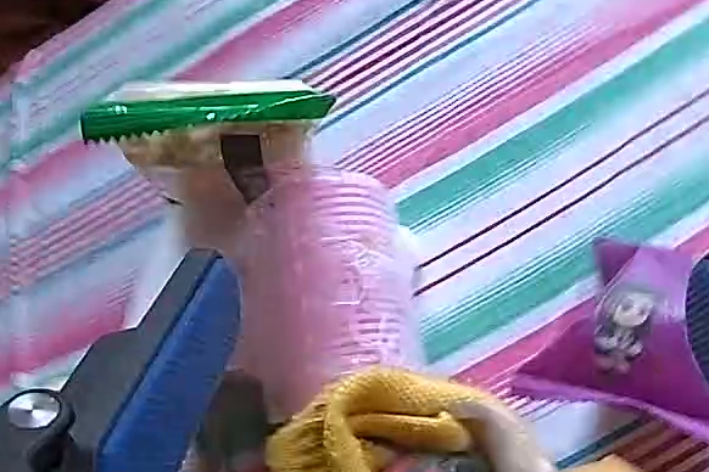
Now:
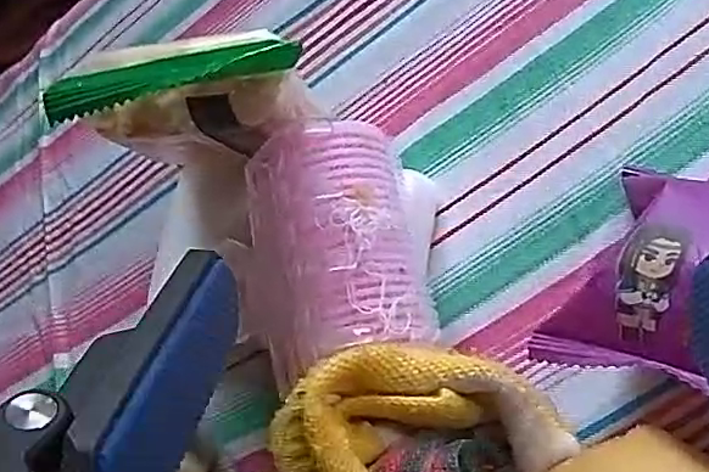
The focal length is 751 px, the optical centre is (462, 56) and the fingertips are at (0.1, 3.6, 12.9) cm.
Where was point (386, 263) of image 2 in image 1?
[385, 302]
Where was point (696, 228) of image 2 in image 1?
[665, 288]
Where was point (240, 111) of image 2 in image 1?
[266, 153]
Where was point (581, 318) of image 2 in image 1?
[560, 361]
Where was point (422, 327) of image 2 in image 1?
[414, 362]
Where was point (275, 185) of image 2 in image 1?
[283, 225]
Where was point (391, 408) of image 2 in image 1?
[396, 426]
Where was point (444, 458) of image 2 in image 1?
out of view
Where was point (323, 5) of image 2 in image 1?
[316, 68]
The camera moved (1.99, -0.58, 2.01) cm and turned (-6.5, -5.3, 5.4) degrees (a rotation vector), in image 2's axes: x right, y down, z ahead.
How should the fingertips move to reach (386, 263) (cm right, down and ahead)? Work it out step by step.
Same point in image 1: (385, 302)
Lens distortion: small
Without the rotation = (385, 302) rotated by (6.5, 5.3, -5.4) degrees = (475, 213)
Disparity in x = 475 - 386 = 89 px
Pixels from centre = 475 - 462 = 13 px
Depth = (focal length * move right - pixels from centre * move ahead) / disparity = (751 * 1.99 - 13 * 2.01) / 89 = (1494.49 - 26.13) / 89 = 1468.36 / 89 = 16.5 cm
Right of the camera ~ -1.7 cm
Down from the camera ~ 4.7 cm
From the fingertips = (right, down, depth) - fingertips = (-1.7, 4.7, 16.5) - (0.1, 3.6, 12.9) = (-1.8, 1.1, 3.6) cm
If I closed now, would that point be between the fingertips? no
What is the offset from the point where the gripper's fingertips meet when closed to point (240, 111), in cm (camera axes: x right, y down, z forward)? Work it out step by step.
Same point in image 1: (266, 153)
Lens distortion: small
Without the rotation = (266, 153) rotated by (6.5, 5.3, -5.4) degrees = (346, 81)
Disparity in x = 346 - 240 = 106 px
Pixels from centre = 346 - 462 = -116 px
Depth = (focal length * move right - pixels from centre * move ahead) / disparity = (751 * 1.99 - (-116) * 2.01) / 106 = (1494.49 - (-233.16)) / 106 = 1727.65 / 106 = 16.3 cm
Right of the camera = (x - centre x) * depth / focal length = (240 - 462) * 16.3 / 751 = -4.8 cm
Down from the camera = (y - centre y) * depth / focal length = (111 - 56) * 16.3 / 751 = 1.2 cm
From the fingertips = (right, down, depth) - fingertips = (-4.8, 1.2, 16.3) - (0.1, 3.6, 12.9) = (-4.9, -2.4, 3.4) cm
If I closed now, would that point be between the fingertips? no
